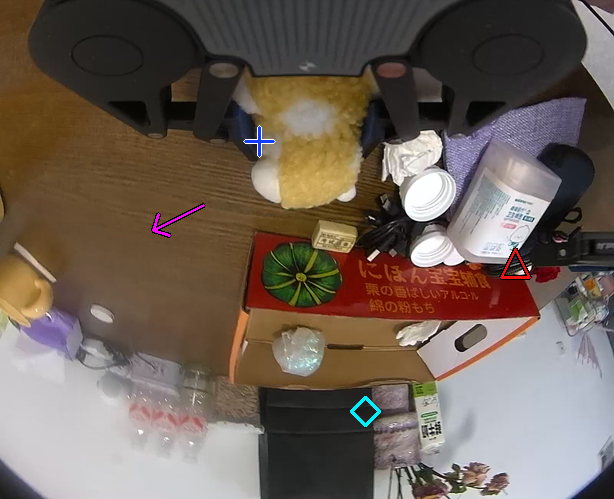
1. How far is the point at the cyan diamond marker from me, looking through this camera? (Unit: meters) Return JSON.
{"answer_m": 0.544}
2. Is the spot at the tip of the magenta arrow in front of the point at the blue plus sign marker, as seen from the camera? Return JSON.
{"answer": false}
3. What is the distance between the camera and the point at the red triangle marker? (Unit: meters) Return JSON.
{"answer_m": 0.203}
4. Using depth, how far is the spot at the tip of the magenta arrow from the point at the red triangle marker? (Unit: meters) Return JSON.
{"answer_m": 0.320}
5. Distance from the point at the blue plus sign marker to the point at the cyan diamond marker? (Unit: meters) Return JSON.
{"answer_m": 0.657}
